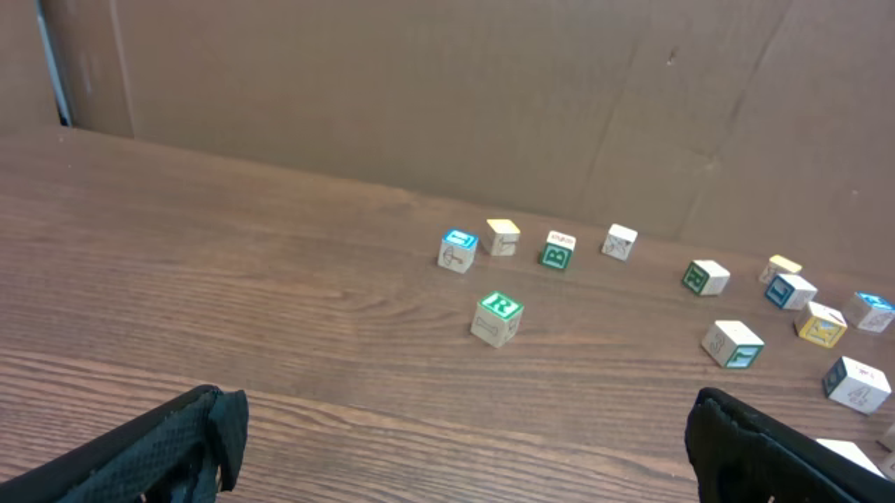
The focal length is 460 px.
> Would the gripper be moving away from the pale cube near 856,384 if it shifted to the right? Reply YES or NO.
NO
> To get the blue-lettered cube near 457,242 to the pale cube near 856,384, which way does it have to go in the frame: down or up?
down
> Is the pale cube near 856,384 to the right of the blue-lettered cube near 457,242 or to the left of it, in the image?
right
